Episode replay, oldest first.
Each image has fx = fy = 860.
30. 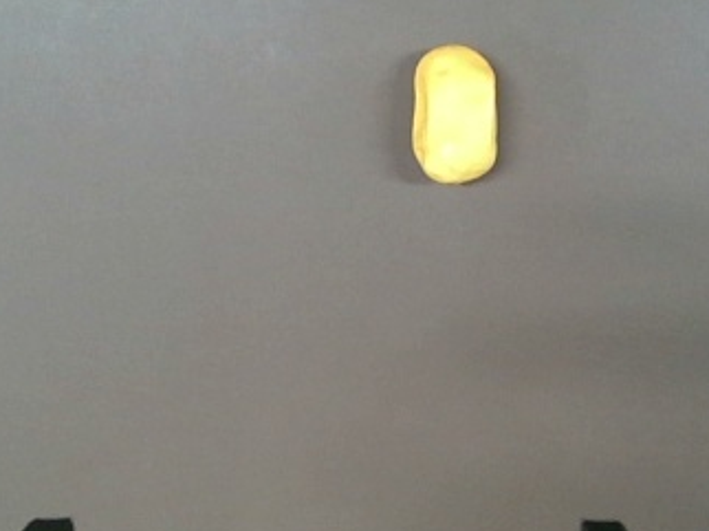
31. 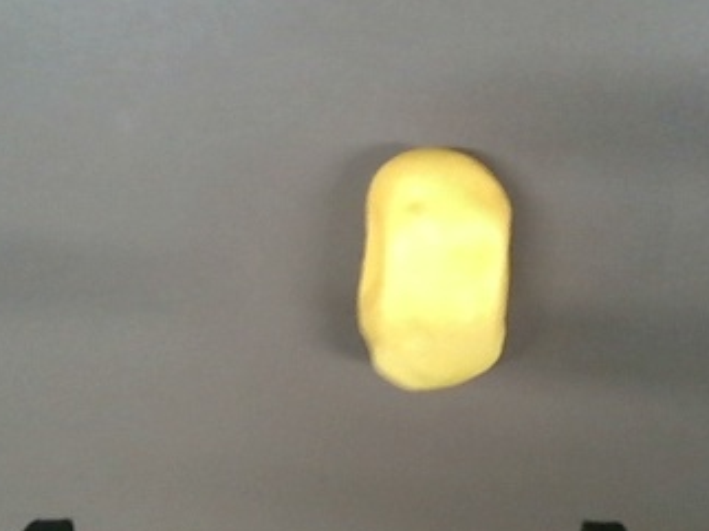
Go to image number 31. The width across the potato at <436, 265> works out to 5 cm.
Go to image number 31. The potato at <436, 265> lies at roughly 28 cm from the camera.
